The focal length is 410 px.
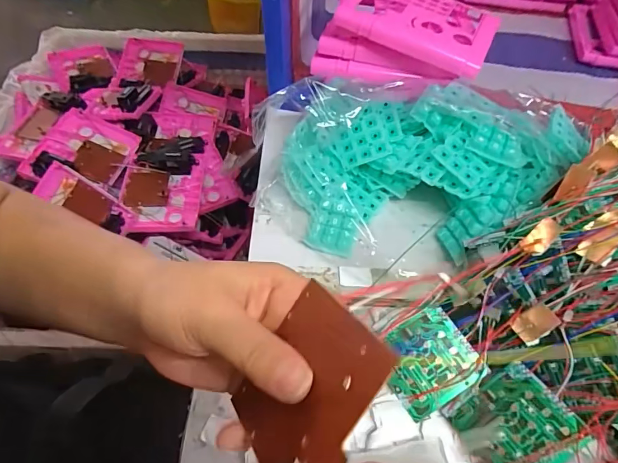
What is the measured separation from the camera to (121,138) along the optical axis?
2.531 feet

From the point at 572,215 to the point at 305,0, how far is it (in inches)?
15.24

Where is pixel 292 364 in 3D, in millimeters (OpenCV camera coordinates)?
(-7, 56, 172)

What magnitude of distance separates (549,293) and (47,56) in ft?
3.773

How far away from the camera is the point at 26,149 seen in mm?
780

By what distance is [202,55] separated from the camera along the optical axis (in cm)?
110.1

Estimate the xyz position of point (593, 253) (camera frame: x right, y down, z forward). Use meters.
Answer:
(0.214, 0.016, 0.311)

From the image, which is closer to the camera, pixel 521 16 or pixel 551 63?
pixel 551 63

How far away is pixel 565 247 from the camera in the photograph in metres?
0.322

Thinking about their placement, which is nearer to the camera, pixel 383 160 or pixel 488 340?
pixel 488 340

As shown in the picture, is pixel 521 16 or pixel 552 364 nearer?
pixel 552 364

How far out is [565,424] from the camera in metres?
0.294

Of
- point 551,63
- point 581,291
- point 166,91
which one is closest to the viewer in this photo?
point 581,291

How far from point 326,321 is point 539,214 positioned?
0.241m

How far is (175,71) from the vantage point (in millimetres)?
953

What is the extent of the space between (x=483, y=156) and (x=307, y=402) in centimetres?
30.4

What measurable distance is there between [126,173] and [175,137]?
0.140m

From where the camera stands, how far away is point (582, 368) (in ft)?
1.008

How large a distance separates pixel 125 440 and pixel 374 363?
1.142 ft

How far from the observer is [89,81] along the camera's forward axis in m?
0.968

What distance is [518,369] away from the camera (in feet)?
1.053

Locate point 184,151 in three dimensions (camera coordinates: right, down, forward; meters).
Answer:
(-0.223, -0.143, 0.741)

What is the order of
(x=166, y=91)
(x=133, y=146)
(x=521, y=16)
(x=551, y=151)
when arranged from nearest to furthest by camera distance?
(x=551, y=151) → (x=521, y=16) → (x=133, y=146) → (x=166, y=91)
